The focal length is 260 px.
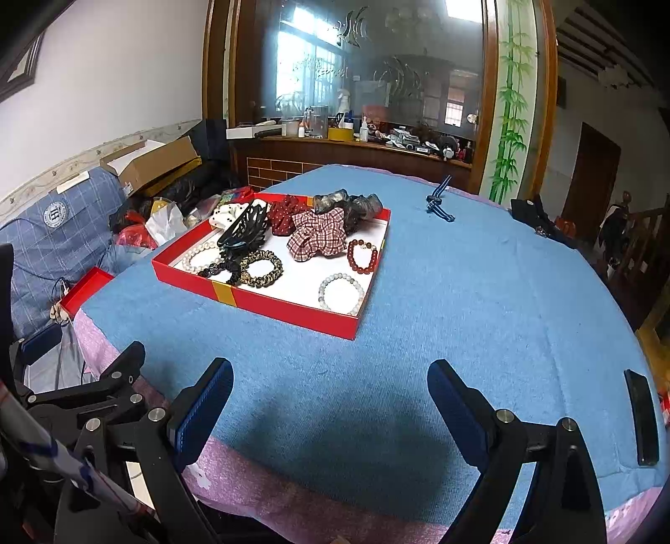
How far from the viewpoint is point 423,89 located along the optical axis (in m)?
0.803

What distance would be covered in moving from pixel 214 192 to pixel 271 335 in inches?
45.17

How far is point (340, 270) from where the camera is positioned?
314 millimetres

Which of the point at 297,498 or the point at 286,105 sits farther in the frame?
the point at 286,105

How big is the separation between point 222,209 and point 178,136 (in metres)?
1.535

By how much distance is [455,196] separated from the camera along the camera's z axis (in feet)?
2.252

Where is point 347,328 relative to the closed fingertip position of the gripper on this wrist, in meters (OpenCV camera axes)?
(0.014, -0.001, 0.096)

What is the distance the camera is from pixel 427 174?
871 millimetres

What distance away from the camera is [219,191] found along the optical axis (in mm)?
1150

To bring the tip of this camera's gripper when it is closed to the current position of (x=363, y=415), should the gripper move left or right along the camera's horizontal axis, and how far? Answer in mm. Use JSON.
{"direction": "right", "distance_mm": 23}

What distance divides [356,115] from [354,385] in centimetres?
121.4

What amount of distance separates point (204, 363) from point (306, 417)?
0.100 meters

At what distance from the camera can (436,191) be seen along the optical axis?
0.617 meters

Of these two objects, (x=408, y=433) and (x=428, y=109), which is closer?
(x=408, y=433)

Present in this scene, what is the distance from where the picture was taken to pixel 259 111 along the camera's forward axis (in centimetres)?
121.3

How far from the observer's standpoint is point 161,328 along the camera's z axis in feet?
0.723

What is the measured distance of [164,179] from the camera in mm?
894

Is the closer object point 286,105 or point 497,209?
point 497,209

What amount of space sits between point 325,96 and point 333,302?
4.096 ft

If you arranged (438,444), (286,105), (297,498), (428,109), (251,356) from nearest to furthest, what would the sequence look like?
(297,498) < (438,444) < (251,356) < (428,109) < (286,105)

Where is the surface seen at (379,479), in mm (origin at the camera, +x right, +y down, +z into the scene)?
(32, 124, 132)

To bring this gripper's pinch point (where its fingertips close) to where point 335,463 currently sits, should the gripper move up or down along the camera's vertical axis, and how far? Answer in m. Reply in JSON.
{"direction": "down", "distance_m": 0.078}

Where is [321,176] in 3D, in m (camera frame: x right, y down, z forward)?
(-0.027, -0.332, 0.707)

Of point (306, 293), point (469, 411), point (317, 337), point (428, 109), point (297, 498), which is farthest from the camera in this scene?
point (428, 109)

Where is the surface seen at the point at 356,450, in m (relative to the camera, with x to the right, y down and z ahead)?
(0.017, 0.110, 0.150)

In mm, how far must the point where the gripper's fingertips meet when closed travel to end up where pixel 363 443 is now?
78

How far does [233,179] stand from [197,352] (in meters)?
1.300
